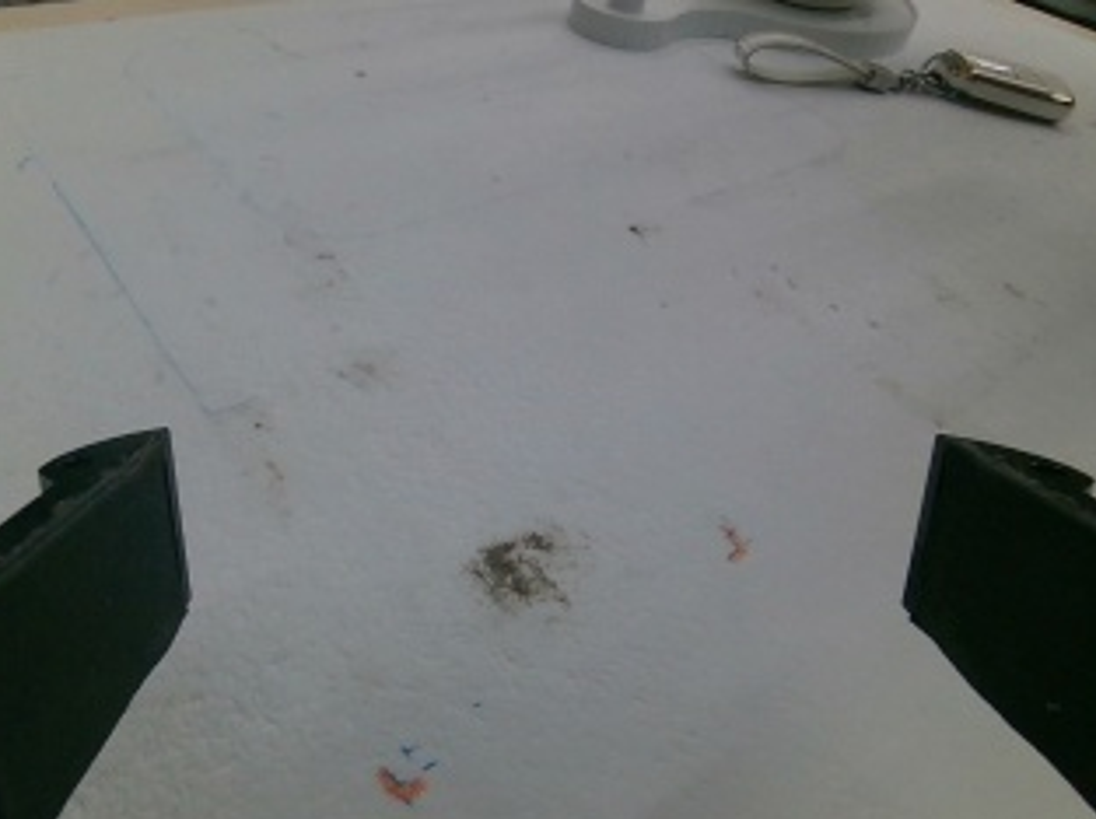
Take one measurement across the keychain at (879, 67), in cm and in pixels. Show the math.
True size ~ 17.8 cm
Opposite edges: (736, 47), (1072, 96)
Size in the image = sqrt((1072 - 736)**2 + (96 - 47)**2) = 340 px
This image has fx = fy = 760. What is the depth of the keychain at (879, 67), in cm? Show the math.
Depth = focal length * true size / size in the image = 760 * 17.8 / 340 = 39.8 cm
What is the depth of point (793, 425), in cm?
21.8
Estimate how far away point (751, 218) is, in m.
0.30
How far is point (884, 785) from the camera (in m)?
0.15
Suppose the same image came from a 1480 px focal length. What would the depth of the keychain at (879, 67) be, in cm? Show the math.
Depth = focal length * true size / size in the image = 1480 * 17.8 / 340 = 77.5 cm
